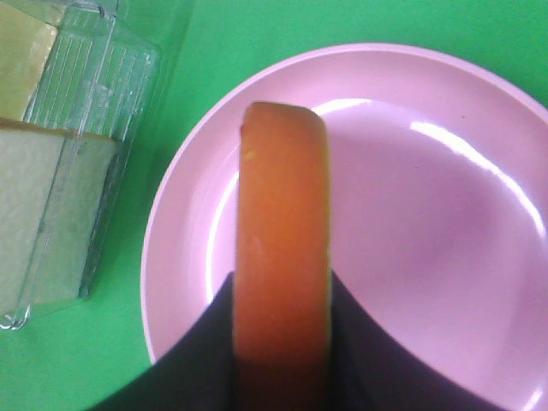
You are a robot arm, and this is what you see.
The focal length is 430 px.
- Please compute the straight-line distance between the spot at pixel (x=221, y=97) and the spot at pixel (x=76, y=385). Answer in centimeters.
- 20.8 cm
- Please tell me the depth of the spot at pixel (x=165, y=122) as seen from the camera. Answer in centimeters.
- 26.8 cm
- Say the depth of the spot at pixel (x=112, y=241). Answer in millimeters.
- 279 mm
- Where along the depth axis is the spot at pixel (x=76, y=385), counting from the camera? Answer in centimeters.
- 28.1 cm
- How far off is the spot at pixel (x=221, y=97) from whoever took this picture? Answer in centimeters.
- 25.2 cm
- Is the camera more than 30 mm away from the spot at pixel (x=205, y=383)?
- Yes
